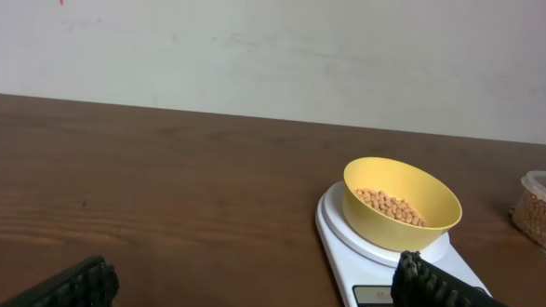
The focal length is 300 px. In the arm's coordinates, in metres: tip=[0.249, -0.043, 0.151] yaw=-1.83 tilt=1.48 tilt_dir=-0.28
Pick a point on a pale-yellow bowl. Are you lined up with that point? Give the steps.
Pale-yellow bowl: pixel (383, 175)
Going straight down, the gripper lands: below the image
Error right in the image: about 0.171 m
Error up in the image: about 0.244 m
Image right, in the arm's axes = (cos(yaw), sin(yaw)) = (cos(-1.83), sin(-1.83)) = (-0.256, -0.967)
Image up, in the arm's axes = (-sin(yaw), cos(yaw)) = (0.967, -0.256)
Move = error right * image right + error up * image up = 0.171 * (-0.256, -0.967) + 0.244 * (0.967, -0.256) = (0.192, -0.228) m
Target = tip + move = (0.249, -0.043) + (0.192, -0.228) = (0.441, -0.271) m
Distance to move = sqrt(0.192^2 + (-0.228)^2) = 0.298 m
Lined up (within 0.02 m)? 0.298 >= 0.02, so no
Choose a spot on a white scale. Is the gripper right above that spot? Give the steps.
White scale: pixel (363, 263)
Going straight down, the gripper lands: below the image
Error right in the image: about 0.129 m
Error up in the image: about 0.141 m
Image right, in the arm's axes = (cos(yaw), sin(yaw)) = (cos(-1.83), sin(-1.83)) = (-0.256, -0.967)
Image up, in the arm's axes = (-sin(yaw), cos(yaw)) = (0.967, -0.256)
Move = error right * image right + error up * image up = 0.129 * (-0.256, -0.967) + 0.141 * (0.967, -0.256) = (0.103, -0.161) m
Target = tip + move = (0.249, -0.043) + (0.103, -0.161) = (0.352, -0.204) m
Distance to move = sqrt(0.103^2 + (-0.161)^2) = 0.191 m
Lined up (within 0.02 m)? 0.191 >= 0.02, so no
